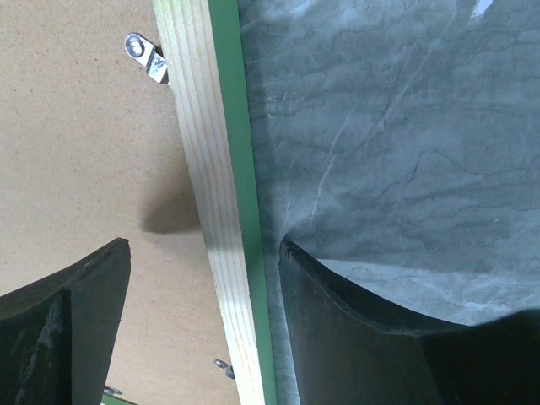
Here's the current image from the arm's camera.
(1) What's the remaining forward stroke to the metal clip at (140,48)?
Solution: 3 cm
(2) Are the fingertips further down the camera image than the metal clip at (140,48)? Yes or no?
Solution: yes
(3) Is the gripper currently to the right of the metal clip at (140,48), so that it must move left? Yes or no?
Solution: yes
